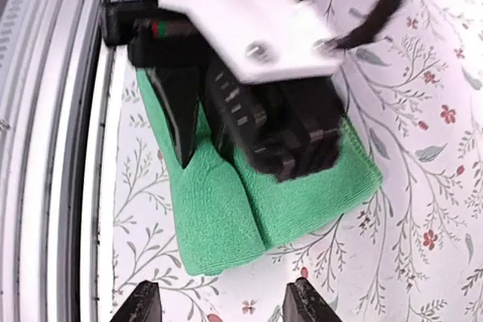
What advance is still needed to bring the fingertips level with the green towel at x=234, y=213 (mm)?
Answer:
84 millimetres.
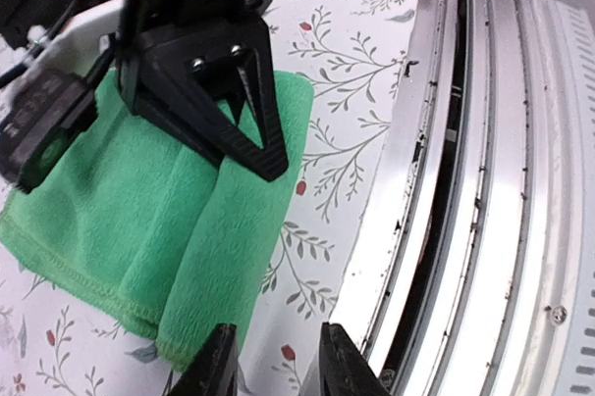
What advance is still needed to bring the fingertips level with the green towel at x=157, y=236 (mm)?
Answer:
60 millimetres.
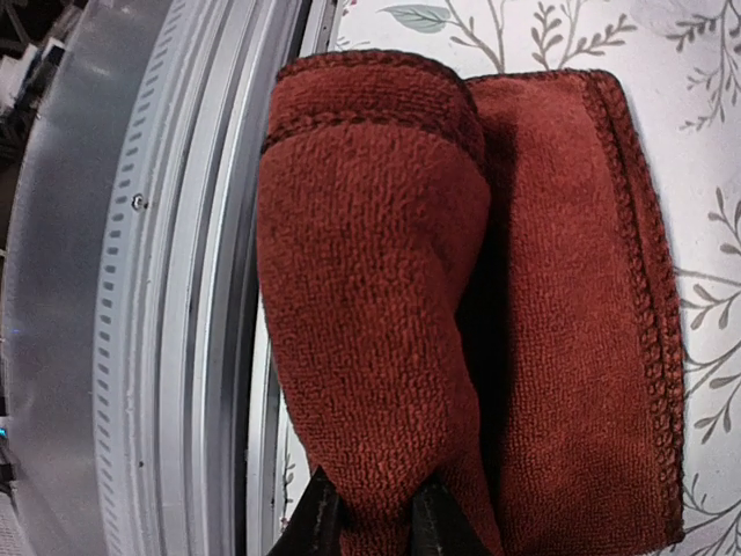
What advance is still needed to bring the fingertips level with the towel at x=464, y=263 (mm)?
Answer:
14 millimetres.
